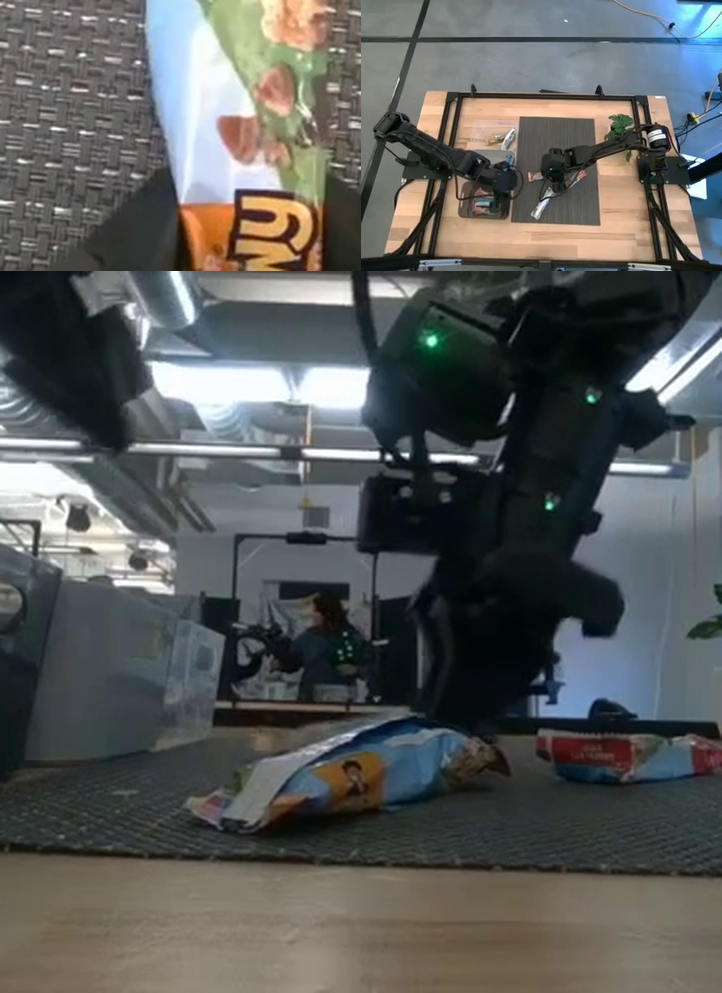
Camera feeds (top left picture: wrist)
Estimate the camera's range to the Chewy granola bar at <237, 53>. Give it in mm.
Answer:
Approximately 86 mm.
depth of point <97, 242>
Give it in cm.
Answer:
Looks like 7.6 cm.
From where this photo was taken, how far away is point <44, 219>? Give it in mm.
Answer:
The depth is 108 mm.
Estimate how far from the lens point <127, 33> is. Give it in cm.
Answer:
Estimated at 10.9 cm.
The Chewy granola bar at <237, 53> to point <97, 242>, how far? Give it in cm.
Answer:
Estimated: 3.3 cm.
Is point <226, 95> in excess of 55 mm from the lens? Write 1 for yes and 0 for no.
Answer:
1
